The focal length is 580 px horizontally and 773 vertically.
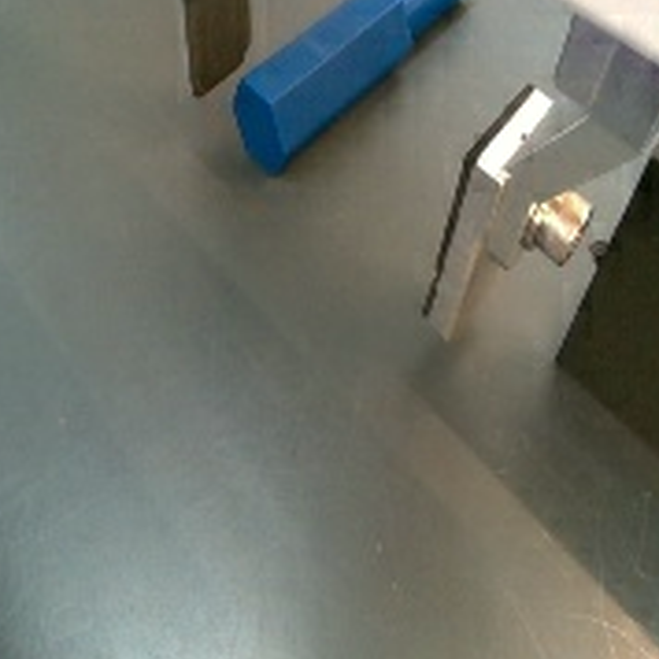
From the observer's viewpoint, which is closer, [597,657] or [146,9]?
[597,657]

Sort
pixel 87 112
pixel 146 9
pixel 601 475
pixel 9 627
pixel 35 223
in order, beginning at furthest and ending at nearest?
pixel 146 9 → pixel 87 112 → pixel 35 223 → pixel 601 475 → pixel 9 627

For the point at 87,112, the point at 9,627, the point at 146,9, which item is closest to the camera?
the point at 9,627

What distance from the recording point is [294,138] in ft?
0.512

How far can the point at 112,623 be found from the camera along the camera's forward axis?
4.31 inches

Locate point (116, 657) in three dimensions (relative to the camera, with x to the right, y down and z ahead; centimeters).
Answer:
(-4.0, 4.6, 10.7)

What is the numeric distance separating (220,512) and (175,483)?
11mm

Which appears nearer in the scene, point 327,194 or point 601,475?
point 601,475

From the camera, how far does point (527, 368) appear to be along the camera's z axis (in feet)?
0.460

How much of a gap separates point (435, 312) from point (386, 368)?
0.015m

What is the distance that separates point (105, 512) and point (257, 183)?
0.079 m

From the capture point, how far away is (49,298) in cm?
14.2

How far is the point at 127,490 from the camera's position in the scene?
0.121 meters

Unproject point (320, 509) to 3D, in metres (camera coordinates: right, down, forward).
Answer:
(-0.002, 0.028, 0.122)

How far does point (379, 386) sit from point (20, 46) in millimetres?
153

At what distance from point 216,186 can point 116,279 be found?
0.114 feet

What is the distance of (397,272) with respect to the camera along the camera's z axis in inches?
5.94

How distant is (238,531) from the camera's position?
0.391 ft

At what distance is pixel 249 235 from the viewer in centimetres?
15.4

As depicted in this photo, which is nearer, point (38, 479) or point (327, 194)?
point (38, 479)

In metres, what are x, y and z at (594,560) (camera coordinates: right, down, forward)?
(0.052, 0.034, 0.121)

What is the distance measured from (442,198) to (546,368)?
0.149 ft

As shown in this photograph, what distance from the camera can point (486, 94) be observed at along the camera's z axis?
18.4cm
